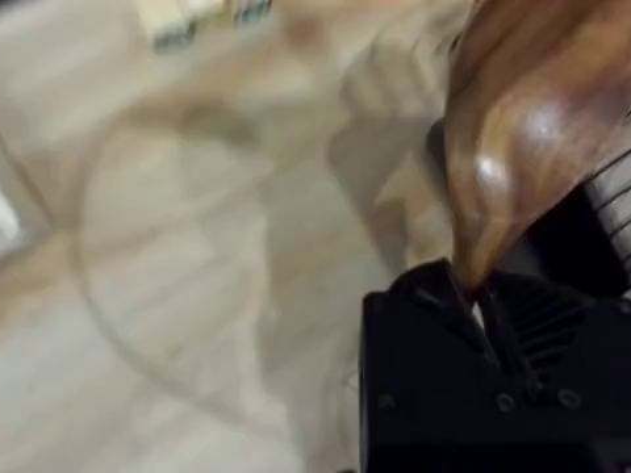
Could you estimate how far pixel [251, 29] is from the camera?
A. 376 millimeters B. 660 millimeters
A

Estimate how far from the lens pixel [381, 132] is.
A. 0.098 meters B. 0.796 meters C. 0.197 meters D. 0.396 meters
D

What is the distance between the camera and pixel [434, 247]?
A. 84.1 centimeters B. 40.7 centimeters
B

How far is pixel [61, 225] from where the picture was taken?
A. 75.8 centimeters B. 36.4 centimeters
B

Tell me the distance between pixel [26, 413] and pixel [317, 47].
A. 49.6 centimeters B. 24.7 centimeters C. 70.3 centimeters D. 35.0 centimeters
D

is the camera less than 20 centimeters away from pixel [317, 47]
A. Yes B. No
B

